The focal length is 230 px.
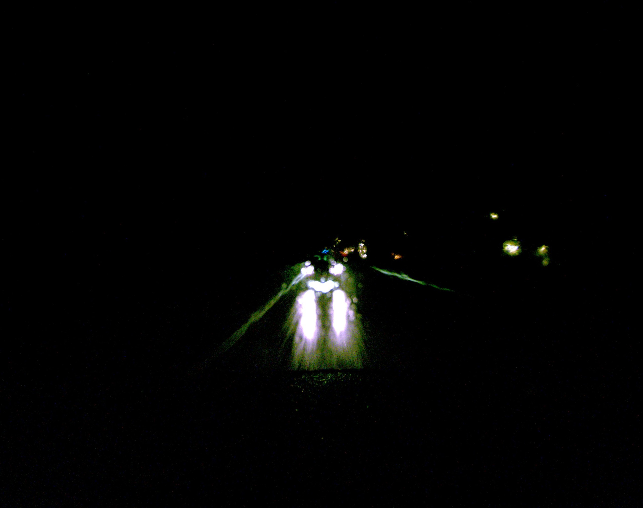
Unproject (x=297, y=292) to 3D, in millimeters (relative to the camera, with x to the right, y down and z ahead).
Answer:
(-1169, 1615, 10294)

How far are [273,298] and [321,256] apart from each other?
4.80 m

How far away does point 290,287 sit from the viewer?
11.0m

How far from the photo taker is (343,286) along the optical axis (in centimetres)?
1135

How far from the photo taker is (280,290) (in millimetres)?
9952

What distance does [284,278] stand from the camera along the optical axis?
13.4 metres

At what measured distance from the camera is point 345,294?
9108 mm

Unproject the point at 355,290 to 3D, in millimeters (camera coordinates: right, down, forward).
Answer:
(1468, 1512, 10226)

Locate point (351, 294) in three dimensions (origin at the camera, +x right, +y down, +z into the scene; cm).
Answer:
(117, 153, 917)

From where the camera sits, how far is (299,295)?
9.28 meters

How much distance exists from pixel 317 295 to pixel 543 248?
300 feet

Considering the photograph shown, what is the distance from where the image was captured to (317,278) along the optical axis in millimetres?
10652

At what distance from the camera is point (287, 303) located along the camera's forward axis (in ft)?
25.8

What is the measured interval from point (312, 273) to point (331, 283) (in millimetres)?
1063

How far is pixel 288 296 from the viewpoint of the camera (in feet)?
29.9
